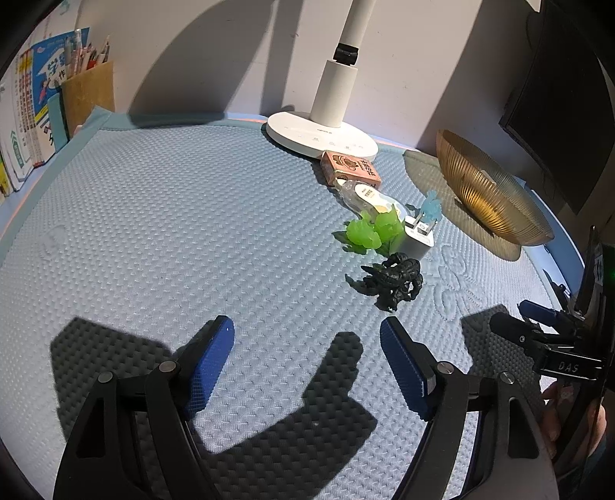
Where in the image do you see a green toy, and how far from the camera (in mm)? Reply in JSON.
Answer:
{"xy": [367, 233], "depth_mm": 164}

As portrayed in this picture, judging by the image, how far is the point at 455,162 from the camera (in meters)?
0.24

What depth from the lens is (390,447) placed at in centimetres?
9.1

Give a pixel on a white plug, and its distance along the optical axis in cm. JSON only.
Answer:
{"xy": [419, 240], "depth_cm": 15.9}

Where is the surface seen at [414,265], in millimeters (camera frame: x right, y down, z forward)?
(75, 6, 150)

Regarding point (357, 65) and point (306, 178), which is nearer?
point (306, 178)

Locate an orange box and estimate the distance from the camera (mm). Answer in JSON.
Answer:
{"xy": [350, 169], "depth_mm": 218}

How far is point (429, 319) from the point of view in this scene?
0.500 ft

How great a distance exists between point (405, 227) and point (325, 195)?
3.21 inches

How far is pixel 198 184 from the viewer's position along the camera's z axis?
18.4cm

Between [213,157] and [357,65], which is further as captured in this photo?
[357,65]

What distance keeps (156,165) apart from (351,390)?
249 millimetres

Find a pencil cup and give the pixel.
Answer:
(88, 92)

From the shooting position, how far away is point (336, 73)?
0.803 feet

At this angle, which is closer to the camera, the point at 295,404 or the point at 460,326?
the point at 295,404

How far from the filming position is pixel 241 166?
214mm

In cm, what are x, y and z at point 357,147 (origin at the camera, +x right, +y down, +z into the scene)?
(6.6, -13.9, 27.4)

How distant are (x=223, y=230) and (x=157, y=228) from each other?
5.1 cm

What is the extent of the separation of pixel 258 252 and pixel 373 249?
9.0 centimetres

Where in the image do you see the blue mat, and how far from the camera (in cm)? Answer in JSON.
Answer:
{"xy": [154, 231], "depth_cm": 14.4}

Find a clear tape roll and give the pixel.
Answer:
[369,196]

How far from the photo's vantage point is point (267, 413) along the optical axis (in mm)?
95

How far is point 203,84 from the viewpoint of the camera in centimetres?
28.1
